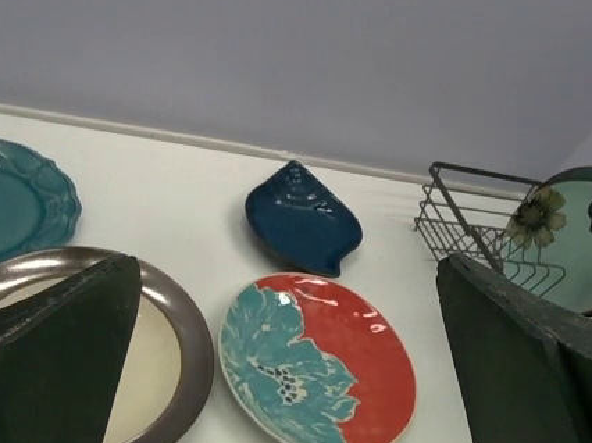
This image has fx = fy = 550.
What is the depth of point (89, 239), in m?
0.570
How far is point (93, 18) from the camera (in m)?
0.658
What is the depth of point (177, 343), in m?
0.502
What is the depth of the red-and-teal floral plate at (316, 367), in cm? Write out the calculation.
Physical size: about 21.0 cm
Opposite edges: (241, 291), (393, 442)
Size in pixels = sqrt((393 - 241)^2 + (442 - 291)^2) = 214 px
Distance = focal length * physical size / size in pixels = 550 * 21.0 / 214 = 54.0 cm
